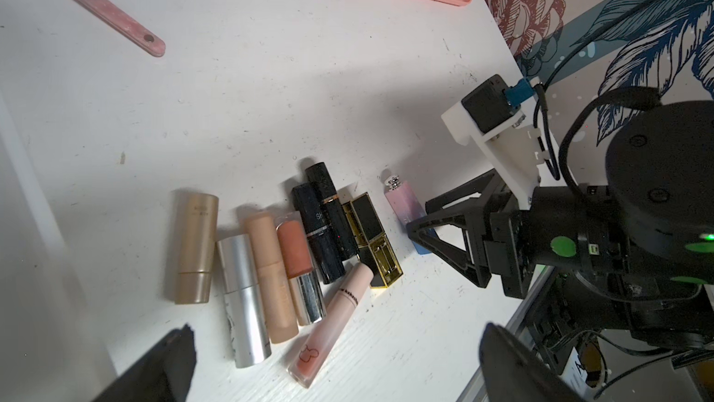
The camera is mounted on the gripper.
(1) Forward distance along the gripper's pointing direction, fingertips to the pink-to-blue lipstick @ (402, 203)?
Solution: 20.7 cm
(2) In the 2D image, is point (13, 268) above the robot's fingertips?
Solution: yes
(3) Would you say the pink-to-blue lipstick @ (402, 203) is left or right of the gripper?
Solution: right
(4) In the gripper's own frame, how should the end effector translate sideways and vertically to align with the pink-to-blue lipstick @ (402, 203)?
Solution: 6.6 cm right; 9.1 cm down
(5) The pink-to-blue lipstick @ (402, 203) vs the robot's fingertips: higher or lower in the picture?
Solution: higher
